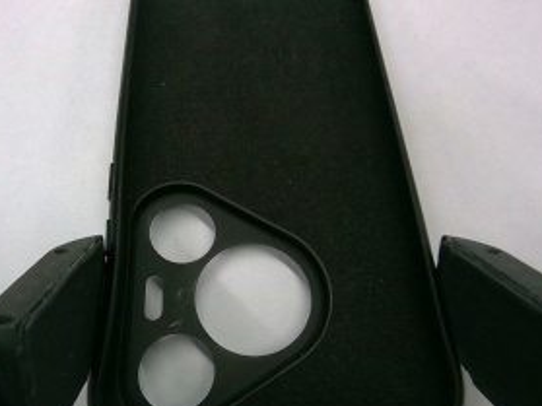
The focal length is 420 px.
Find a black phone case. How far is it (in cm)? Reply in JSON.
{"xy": [259, 136], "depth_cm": 11.5}
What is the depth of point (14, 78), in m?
0.144
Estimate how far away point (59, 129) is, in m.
0.134
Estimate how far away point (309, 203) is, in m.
0.103
